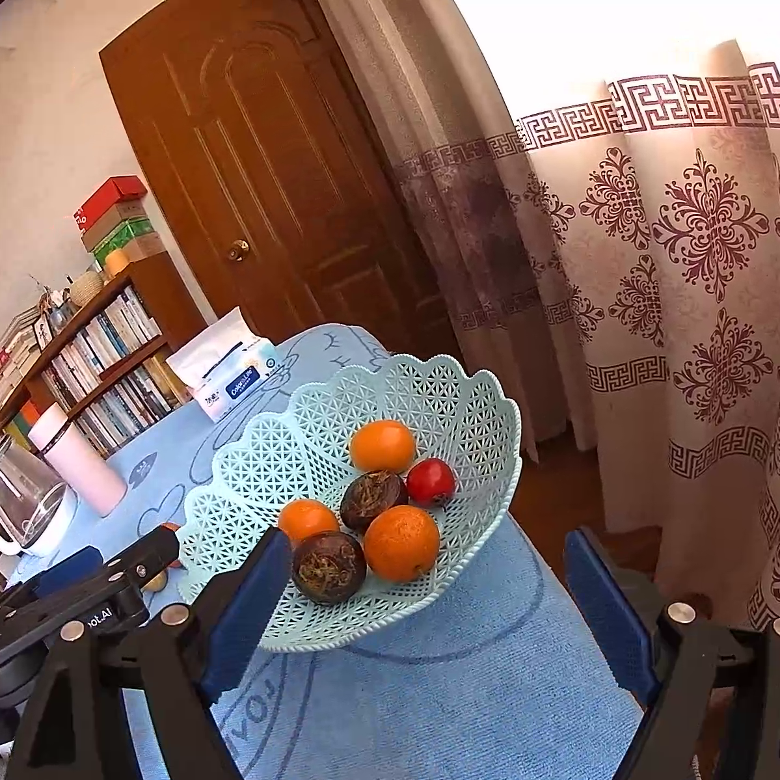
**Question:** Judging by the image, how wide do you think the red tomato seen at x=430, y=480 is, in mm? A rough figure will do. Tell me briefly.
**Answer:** 28 millimetres wide.

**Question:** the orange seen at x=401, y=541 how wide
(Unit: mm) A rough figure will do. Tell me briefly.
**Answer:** Maybe 37 millimetres.

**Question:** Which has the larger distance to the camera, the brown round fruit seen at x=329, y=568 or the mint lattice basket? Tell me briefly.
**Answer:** the mint lattice basket

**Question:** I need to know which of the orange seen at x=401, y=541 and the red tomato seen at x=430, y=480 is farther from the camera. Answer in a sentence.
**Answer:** I'd go with the red tomato.

